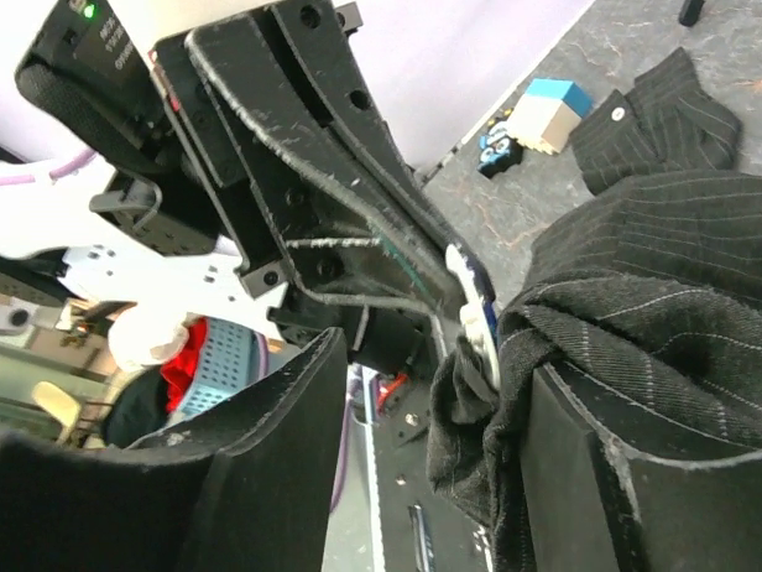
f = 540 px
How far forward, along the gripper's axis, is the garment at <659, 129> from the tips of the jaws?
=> 276 mm
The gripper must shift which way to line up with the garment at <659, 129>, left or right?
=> Right
